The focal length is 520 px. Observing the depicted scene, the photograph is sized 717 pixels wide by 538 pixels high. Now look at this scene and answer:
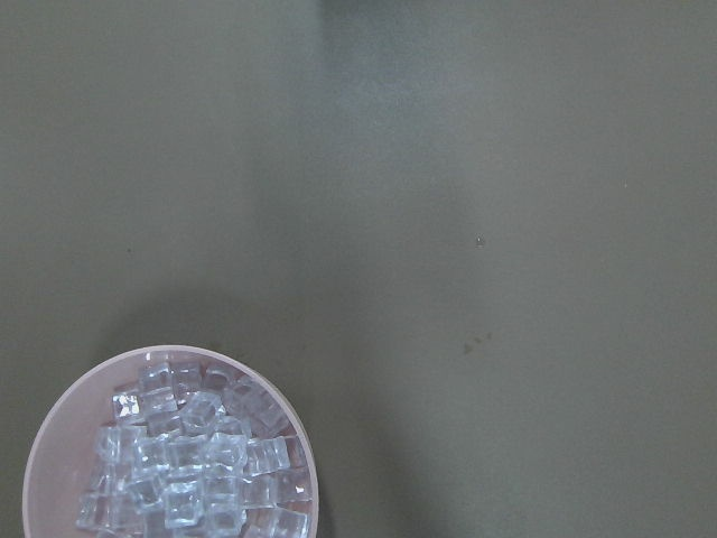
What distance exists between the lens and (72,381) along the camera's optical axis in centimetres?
44.8

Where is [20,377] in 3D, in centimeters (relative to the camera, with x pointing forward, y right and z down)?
(45.2, -29.7, 9.6)

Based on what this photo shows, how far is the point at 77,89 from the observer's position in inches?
18.85

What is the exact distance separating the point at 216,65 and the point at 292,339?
0.839 ft

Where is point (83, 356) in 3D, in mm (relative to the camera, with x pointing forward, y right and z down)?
(449, -240, 78)

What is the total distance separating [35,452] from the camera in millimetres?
342

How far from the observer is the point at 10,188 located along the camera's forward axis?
0.474m

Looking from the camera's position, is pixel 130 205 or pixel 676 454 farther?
pixel 130 205

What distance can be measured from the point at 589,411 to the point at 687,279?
130 millimetres

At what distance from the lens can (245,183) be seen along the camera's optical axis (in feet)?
1.486

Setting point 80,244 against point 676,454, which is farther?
point 80,244

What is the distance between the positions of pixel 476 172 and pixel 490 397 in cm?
18.5

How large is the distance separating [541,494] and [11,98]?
0.582 metres

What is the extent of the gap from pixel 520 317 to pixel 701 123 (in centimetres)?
21.8

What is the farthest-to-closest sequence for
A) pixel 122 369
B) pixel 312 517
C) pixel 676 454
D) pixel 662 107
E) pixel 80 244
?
pixel 80 244 → pixel 662 107 → pixel 676 454 → pixel 122 369 → pixel 312 517

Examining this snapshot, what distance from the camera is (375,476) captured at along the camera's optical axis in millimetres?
414

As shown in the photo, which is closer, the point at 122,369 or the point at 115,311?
the point at 122,369

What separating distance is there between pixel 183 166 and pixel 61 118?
12.9cm

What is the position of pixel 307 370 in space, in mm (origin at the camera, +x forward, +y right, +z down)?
(429, -43, 85)

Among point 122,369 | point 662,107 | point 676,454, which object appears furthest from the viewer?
point 662,107

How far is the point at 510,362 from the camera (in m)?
0.415

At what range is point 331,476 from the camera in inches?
16.44

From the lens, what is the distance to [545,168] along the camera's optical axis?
1.410 ft
